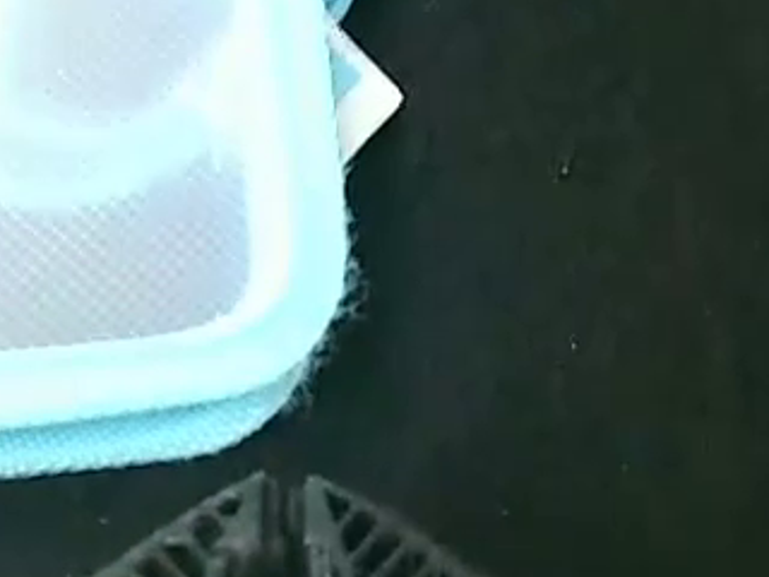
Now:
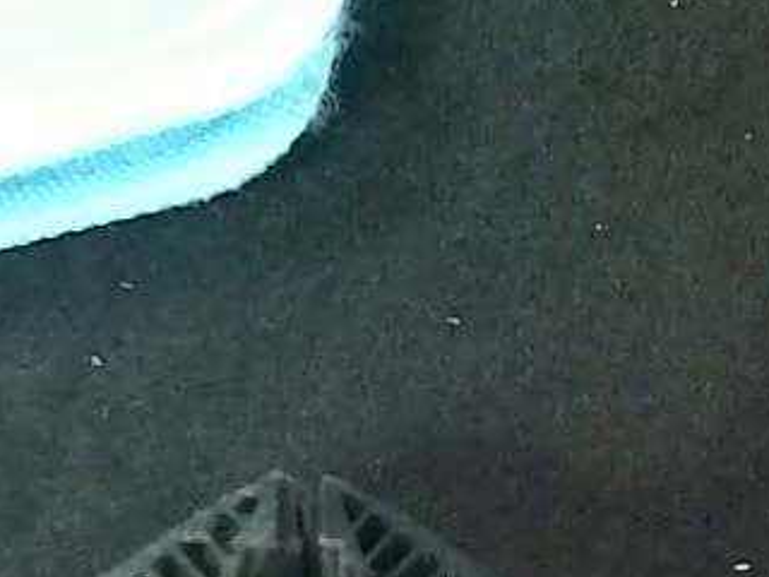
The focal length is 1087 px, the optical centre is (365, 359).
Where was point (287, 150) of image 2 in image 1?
[260, 427]
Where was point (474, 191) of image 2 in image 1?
[409, 483]
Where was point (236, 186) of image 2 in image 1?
[214, 452]
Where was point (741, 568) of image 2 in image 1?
out of view
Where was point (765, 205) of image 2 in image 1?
[638, 529]
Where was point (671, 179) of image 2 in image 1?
[567, 496]
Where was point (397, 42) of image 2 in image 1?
[363, 353]
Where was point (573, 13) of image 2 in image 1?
[503, 352]
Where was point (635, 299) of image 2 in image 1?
out of view
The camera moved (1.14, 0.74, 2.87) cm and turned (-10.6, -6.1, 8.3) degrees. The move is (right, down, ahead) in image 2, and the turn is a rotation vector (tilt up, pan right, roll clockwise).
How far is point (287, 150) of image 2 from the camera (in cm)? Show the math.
In image 1: (260, 427)
Lens distortion: small
Corrected for the turn = (260, 427) rotated by (10.6, 6.1, -8.3) degrees = (372, 232)
Parallax in x = 372 - 287 = 85 px
Pixels from centre = 372 - 365 = 7 px
Depth = (focal length * move right - pixels from centre * move ahead) / parallax = (1087 * 1.14 - 7 * 2.87) / 85 = (1239.18 - 20.09) / 85 = 1219.09 / 85 = 14.3 cm
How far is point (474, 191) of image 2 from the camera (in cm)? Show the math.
In image 1: (409, 483)
Lens distortion: small
Corrected for the turn = (409, 483) rotated by (10.6, 6.1, -8.3) degrees = (528, 266)
Parallax in y = 266 - 191 = 75 px
Pixels from centre = 266 - 359 = -93 px
Depth = (focal length * move down - pixels from centre * move ahead) / parallax = (1087 * 0.74 - (-93) * 2.87) / 75 = (804.38 - (-266.91)) / 75 = 1071.29 / 75 = 14.3 cm
